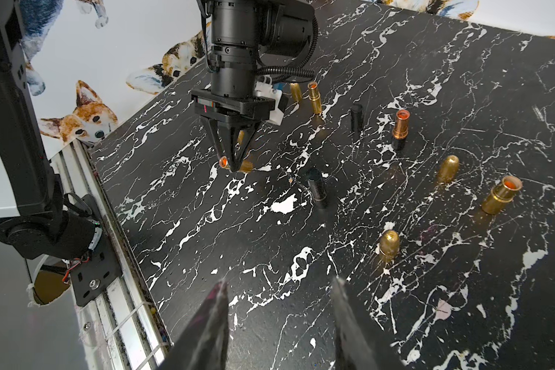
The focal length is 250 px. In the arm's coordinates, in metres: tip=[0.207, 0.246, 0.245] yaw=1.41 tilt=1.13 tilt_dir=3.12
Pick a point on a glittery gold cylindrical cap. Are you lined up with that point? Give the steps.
Glittery gold cylindrical cap: at (500, 197)
Going straight down, the gripper lands at: (340, 332)
Gap right in the image ~ 0.191 m
Gap up in the image ~ 0.111 m
Image right, in the arm's axes = (cos(yaw), sin(yaw)) = (cos(1.41), sin(1.41)) = (0.160, 0.987)
Image up, in the arm's axes = (-sin(yaw), cos(yaw)) = (-0.987, 0.160)
Move = gap right * image right + gap up * image up = 0.191 * (0.160, 0.987) + 0.111 * (-0.987, 0.160) = (-0.079, 0.206) m
Goal = tip + move = (0.207, 0.246) + (-0.079, 0.206) = (0.128, 0.452) m
Length of the move = sqrt((-0.079)**2 + 0.206**2) = 0.221 m
Lined up (within 0.02 m)? 0.221 >= 0.02, so no
